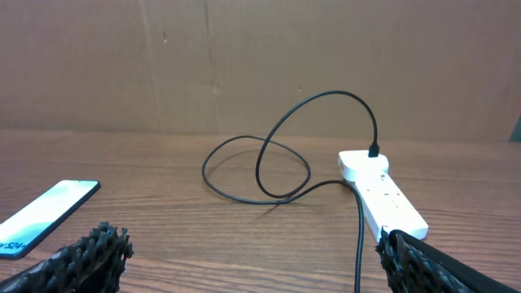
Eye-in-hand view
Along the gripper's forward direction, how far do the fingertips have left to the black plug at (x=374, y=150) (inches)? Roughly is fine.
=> About 12 inches
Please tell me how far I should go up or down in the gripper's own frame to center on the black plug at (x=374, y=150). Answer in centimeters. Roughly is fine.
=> Down 11 centimeters
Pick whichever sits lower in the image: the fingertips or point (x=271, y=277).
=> Point (x=271, y=277)
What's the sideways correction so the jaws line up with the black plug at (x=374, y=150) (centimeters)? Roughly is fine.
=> Right 18 centimeters
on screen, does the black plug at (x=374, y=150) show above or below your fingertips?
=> Above
